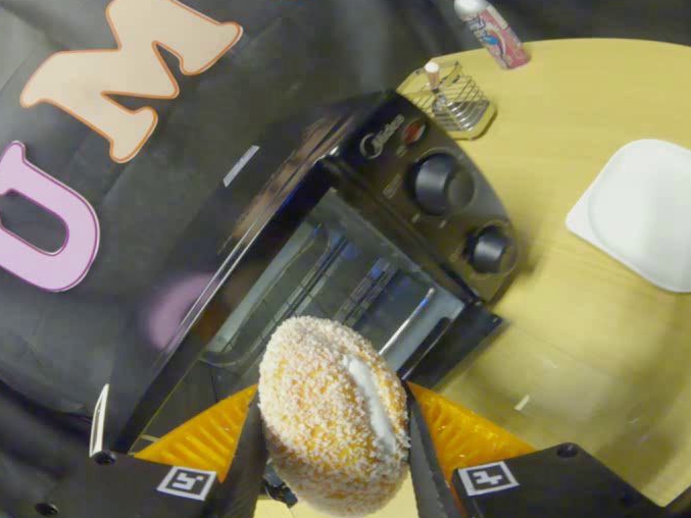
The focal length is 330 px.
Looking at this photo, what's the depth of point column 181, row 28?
40.8 centimeters
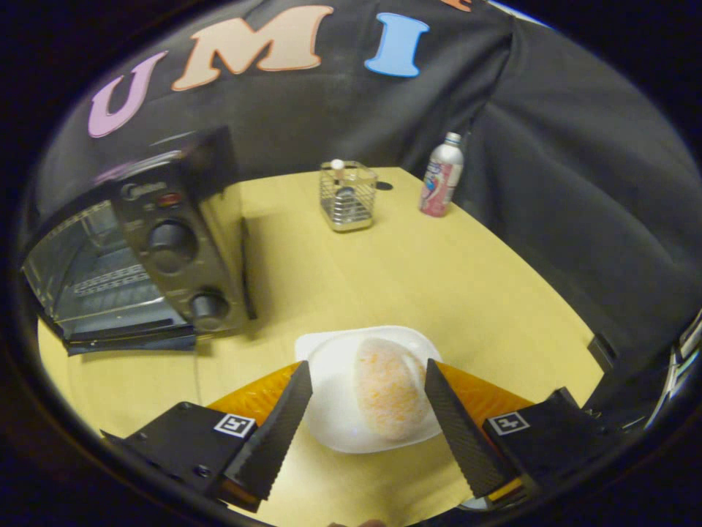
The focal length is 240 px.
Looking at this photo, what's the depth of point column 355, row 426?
15.8 centimeters
